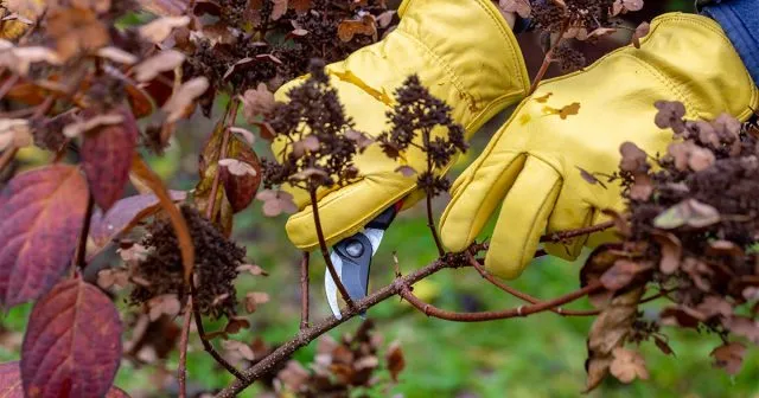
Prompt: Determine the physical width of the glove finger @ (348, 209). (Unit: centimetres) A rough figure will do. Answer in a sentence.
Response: The glove finger @ (348, 209) measures 3 centimetres across.

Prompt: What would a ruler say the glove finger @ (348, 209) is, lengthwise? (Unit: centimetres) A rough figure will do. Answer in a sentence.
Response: The estimated length of the glove finger @ (348, 209) is 10 centimetres.

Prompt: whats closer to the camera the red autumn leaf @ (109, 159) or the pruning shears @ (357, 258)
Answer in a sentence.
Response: Comparing how far the red autumn leaf @ (109, 159) and the pruning shears @ (357, 258) are from the camera, the nearer is the red autumn leaf.

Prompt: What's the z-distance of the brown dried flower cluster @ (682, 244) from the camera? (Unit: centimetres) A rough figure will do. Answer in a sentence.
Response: Looking through the camera, the brown dried flower cluster @ (682, 244) is about 82 centimetres away.

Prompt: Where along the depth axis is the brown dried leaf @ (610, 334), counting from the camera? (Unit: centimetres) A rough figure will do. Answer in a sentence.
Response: Along the camera's viewing axis, the brown dried leaf @ (610, 334) is 85 centimetres out.

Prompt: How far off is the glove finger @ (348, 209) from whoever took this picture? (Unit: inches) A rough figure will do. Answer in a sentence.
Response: The distance between the lens and the glove finger @ (348, 209) is 39 inches.

